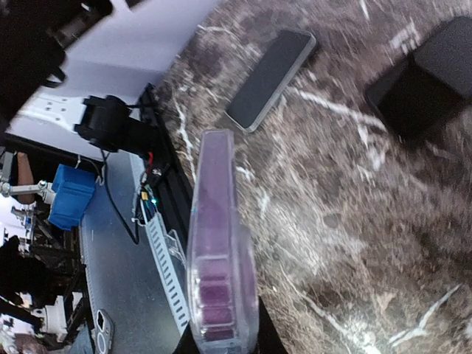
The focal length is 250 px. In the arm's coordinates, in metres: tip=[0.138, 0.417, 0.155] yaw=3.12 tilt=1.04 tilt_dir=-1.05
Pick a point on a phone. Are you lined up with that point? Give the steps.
Phone: pixel (292, 46)
Spot straight below the gripper: (337, 284)
Error right in the picture ≈ -0.002 m
Error up in the picture ≈ 0.273 m
Picture right, in the arm's axes = (cos(yaw), sin(yaw)) = (cos(3.12), sin(3.12)) = (-1.000, 0.022)
Picture up, in the arm's axes = (-sin(yaw), cos(yaw)) = (-0.022, -1.000)
Move = error right × picture right + error up × picture up = -0.002 × (-1.000, 0.022) + 0.273 × (-0.022, -1.000) = (-0.004, -0.273) m
New position = tip + move = (0.138, 0.417) + (-0.004, -0.273) = (0.134, 0.144) m
Length of the move = √((-0.004)² + (-0.273)²) = 0.273 m
Lined up (within 0.02 m)? 0.273 ≥ 0.02, so no
